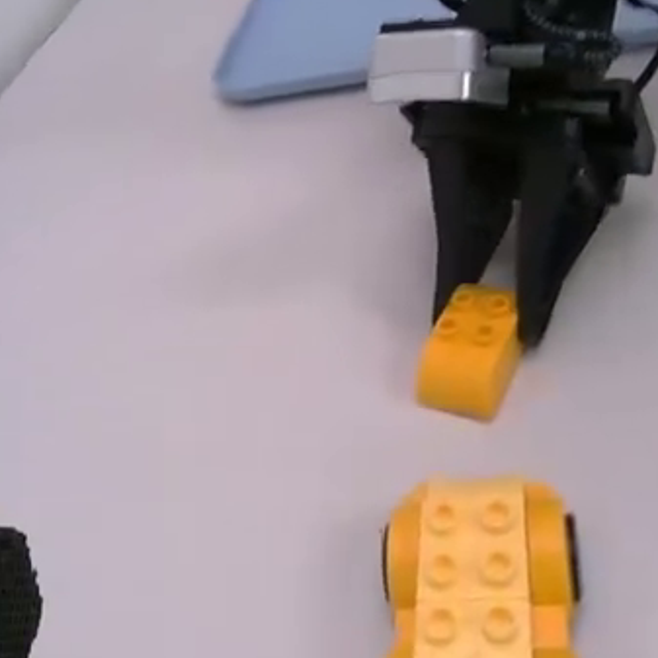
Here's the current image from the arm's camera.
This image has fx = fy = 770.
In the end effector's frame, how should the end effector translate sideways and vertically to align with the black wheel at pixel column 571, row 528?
5.3 cm right, then 9.9 cm down
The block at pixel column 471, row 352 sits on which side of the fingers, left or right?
right
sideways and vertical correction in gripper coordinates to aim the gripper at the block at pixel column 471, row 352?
2.7 cm right, then 7.9 cm down
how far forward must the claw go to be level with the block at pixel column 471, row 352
18.6 cm
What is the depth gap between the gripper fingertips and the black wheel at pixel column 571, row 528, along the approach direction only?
11.1 cm
